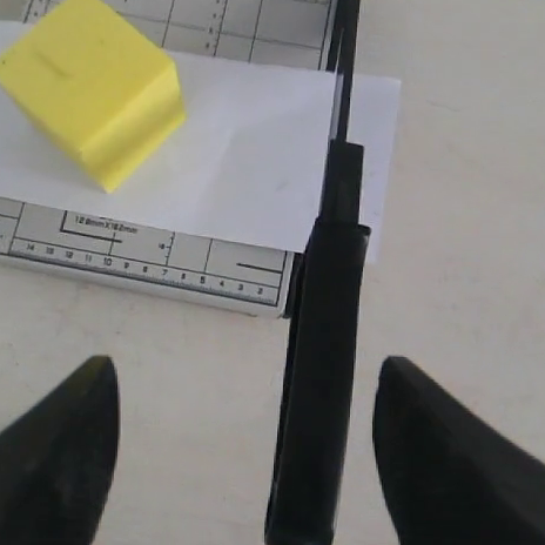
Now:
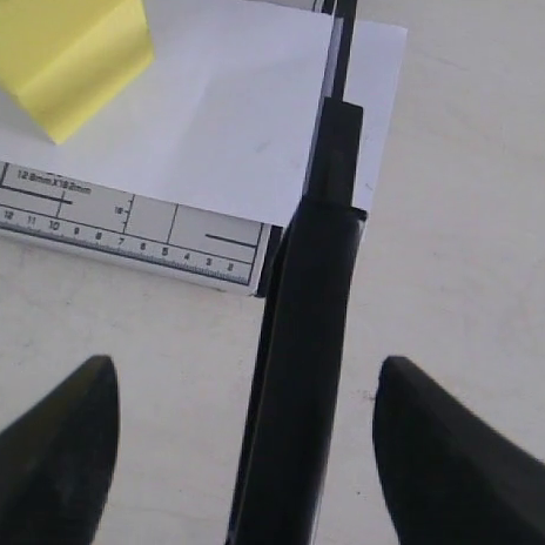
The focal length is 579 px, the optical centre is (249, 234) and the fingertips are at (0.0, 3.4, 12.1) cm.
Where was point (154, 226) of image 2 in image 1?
[192, 258]
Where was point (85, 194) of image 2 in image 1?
[132, 233]
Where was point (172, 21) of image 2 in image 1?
[201, 87]
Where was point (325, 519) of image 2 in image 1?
[350, 520]
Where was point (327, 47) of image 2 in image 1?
[332, 100]
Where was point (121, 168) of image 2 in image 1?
[162, 210]
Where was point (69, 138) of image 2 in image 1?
[118, 186]
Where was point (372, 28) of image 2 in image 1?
[369, 81]
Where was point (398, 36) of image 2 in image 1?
[393, 87]
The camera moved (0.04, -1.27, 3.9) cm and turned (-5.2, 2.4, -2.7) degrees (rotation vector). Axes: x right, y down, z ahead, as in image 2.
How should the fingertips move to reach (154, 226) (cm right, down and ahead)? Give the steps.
Same point in image 1: (192, 258)
Lens distortion: small
With the camera's turn undone = (192, 258) rotated by (5.2, -2.4, 2.7) degrees = (168, 202)
Disparity in y = 202 - 226 = -24 px
Pixels from centre = 202 - 234 = -32 px
Depth = (focal length * move down - pixels from centre * move ahead) / disparity = (579 * (-1.27) - (-32) * 3.9) / (-24) = (-735.33 - (-124.8)) / (-24) = -610.53 / (-24) = 25.4 cm
Right of the camera = (x - centre x) * depth / focal length = (154 - 249) * 25.4 / 579 = -4.2 cm
Down from the camera = (y - centre y) * depth / focal length = (226 - 234) * 25.4 / 579 = -0.4 cm
From the fingertips = (right, down, depth) - fingertips = (-4.2, -0.4, 25.4) - (0.0, 3.4, 12.1) = (-4.2, -3.8, 13.3) cm
Between the fingers? no
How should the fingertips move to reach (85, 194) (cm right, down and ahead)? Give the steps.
Same point in image 1: (132, 233)
Lens distortion: small
With the camera's turn undone = (132, 233) rotated by (5.2, -2.4, 2.7) degrees = (107, 174)
Disparity in x = 107 - 85 = 22 px
Pixels from centre = 107 - 249 = -142 px
Depth = (focal length * move right - pixels from centre * move ahead) / disparity = (579 * 0.04 - (-142) * 3.9) / 22 = (23.16 - (-553.8)) / 22 = 576.96 / 22 = 26.2 cm
Right of the camera = (x - centre x) * depth / focal length = (85 - 249) * 26.2 / 579 = -7.4 cm
Down from the camera = (y - centre y) * depth / focal length = (194 - 234) * 26.2 / 579 = -1.8 cm
From the fingertips = (right, down, depth) - fingertips = (-7.4, -1.8, 26.2) - (0.0, 3.4, 12.1) = (-7.4, -5.2, 14.1) cm
Between the fingers? no
